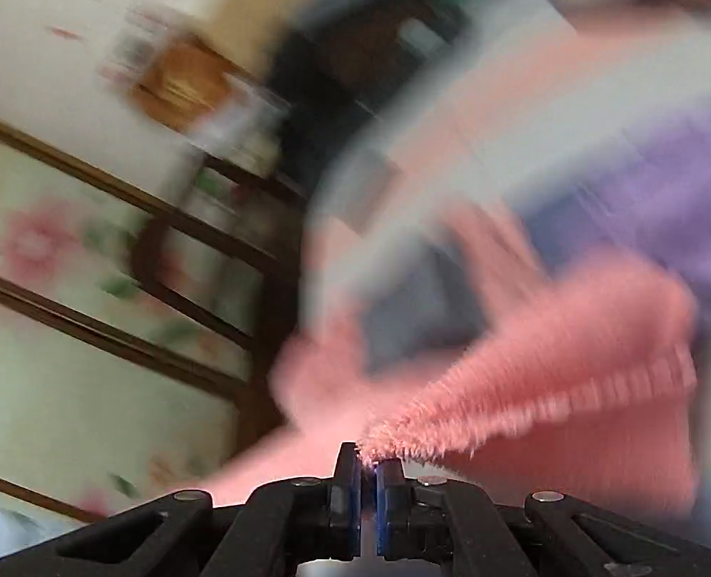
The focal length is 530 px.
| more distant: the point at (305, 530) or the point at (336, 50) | the point at (336, 50) |
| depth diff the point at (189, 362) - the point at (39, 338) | 0.36 metres |
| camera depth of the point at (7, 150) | 1.95 metres |
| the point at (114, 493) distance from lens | 1.55 metres |
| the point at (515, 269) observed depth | 0.58 metres |
